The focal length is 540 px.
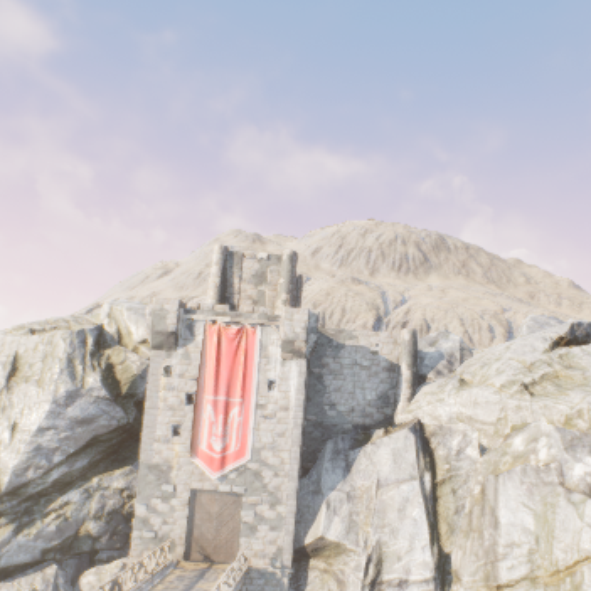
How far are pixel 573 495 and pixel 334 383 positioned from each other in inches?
637

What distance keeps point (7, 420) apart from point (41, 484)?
175 inches

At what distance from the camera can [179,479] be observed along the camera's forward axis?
30.2 metres

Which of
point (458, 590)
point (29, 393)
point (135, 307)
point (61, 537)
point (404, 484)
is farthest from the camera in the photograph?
point (135, 307)

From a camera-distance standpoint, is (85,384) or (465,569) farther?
(85,384)

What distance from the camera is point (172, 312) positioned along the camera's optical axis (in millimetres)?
32083

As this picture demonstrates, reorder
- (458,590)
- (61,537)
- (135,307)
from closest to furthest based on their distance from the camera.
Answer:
1. (458,590)
2. (61,537)
3. (135,307)

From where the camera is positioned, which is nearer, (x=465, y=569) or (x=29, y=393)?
(x=465, y=569)

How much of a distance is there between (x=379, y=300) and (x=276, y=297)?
41011 mm

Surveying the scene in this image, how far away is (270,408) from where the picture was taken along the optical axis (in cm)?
3075

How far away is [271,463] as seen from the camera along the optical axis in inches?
1180

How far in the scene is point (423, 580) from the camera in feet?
80.9

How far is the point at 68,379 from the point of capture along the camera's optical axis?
1285 inches

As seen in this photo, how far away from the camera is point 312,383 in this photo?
33879mm

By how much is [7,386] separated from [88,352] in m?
5.15

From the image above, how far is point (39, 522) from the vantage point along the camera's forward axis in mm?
30130

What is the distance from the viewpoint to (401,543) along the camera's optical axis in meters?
26.5

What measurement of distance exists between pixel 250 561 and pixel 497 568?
13.8 m

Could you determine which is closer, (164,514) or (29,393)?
(164,514)

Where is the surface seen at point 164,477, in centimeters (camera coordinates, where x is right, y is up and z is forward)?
(-738, -1045, 3027)

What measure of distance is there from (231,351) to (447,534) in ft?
51.6

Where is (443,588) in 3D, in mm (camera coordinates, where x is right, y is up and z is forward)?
(7310, -14544, 24289)

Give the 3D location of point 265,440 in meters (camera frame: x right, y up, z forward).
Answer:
(-1.69, -8.43, 30.32)
